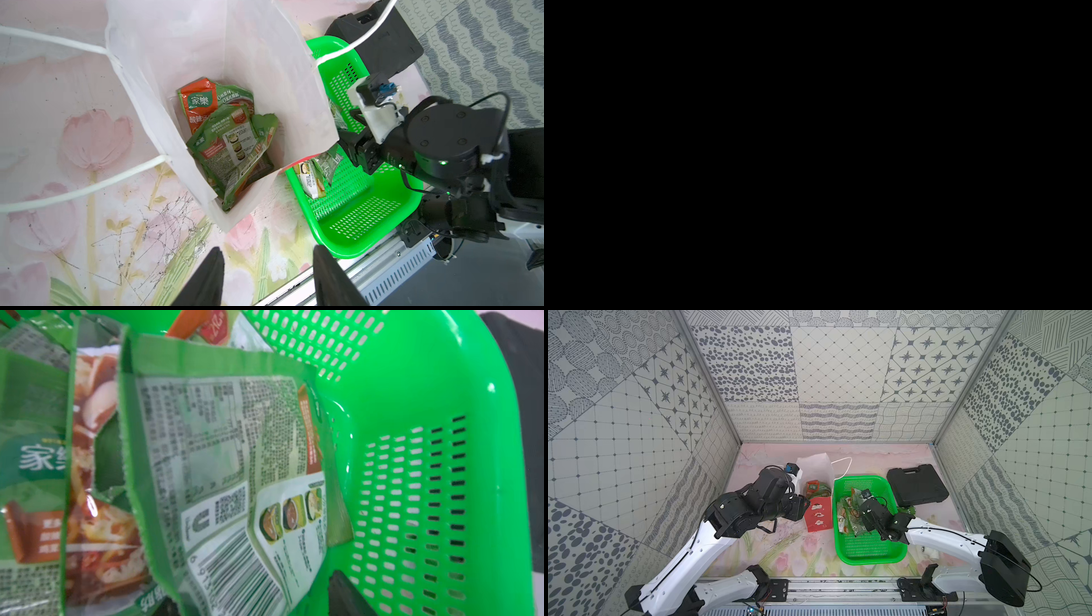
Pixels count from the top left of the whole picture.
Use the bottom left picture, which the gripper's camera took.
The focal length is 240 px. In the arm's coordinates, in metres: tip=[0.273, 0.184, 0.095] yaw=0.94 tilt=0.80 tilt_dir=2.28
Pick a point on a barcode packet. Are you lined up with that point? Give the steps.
Barcode packet: at (225, 499)
Where the gripper would land if lowered straight down: (260, 583)
Gap right in the picture ~ -0.017 m
Gap up in the picture ~ 0.030 m
Picture right, in the arm's axes = (cos(yaw), sin(yaw)) = (cos(0.94), sin(0.94)) = (0.590, 0.808)
Picture up, in the arm's axes = (-sin(yaw), cos(yaw)) = (-0.808, 0.590)
Move = gap right * picture right + gap up * picture up = -0.017 * (0.590, 0.808) + 0.030 * (-0.808, 0.590) = (-0.034, 0.004) m
Target = tip + move = (0.273, 0.184) + (-0.034, 0.004) = (0.239, 0.188) m
Distance to move = sqrt((-0.034)**2 + 0.004**2) = 0.034 m
Lined up (within 0.02 m)? 0.034 >= 0.02, so no
